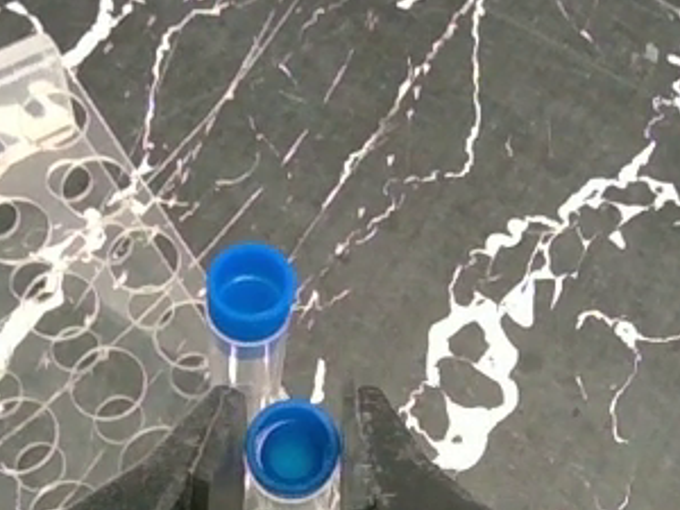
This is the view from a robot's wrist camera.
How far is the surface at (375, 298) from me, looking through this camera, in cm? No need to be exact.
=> 24
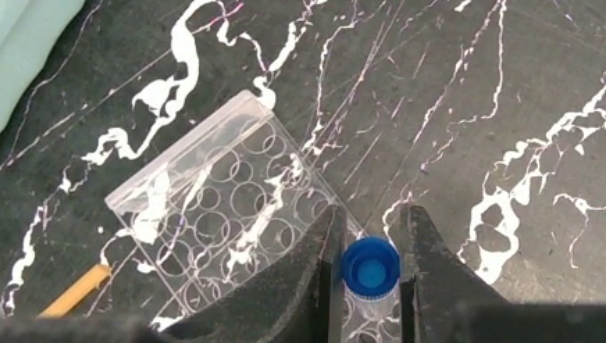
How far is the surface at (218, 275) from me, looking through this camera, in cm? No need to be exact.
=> 29
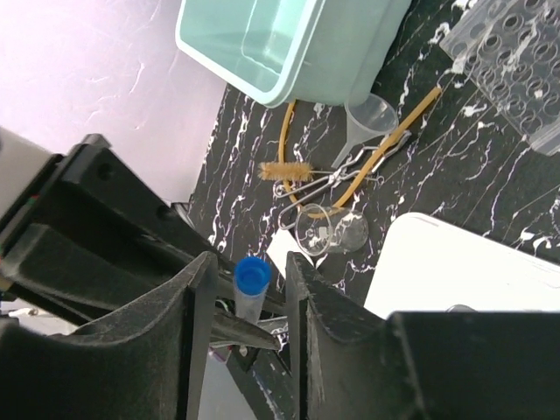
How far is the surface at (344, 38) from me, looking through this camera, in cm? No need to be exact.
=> 37
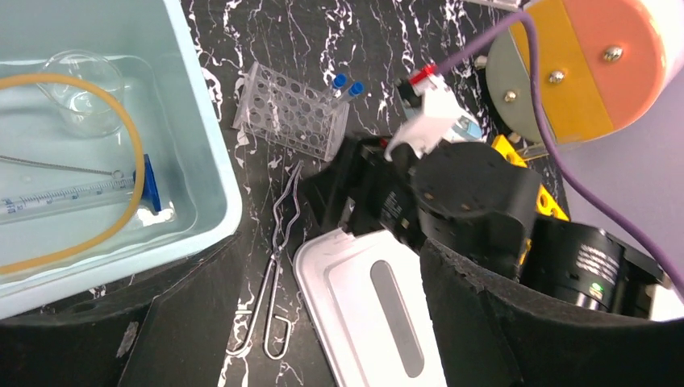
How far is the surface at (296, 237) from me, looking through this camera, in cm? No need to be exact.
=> 44
